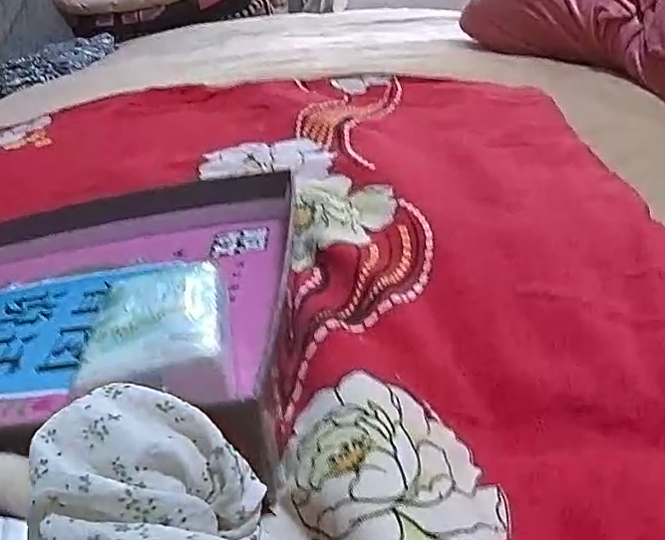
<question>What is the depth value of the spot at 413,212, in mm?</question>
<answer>Approximately 347 millimetres.</answer>
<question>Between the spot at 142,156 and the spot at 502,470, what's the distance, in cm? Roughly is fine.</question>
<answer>Approximately 42 centimetres.</answer>
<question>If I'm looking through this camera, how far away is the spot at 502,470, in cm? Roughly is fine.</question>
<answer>Approximately 19 centimetres.</answer>
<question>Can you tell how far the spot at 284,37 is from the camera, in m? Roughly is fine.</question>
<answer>Approximately 1.25 metres.</answer>
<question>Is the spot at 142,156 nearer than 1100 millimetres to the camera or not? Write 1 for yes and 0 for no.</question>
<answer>1</answer>
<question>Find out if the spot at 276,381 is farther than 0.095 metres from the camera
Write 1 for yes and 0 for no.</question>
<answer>1</answer>
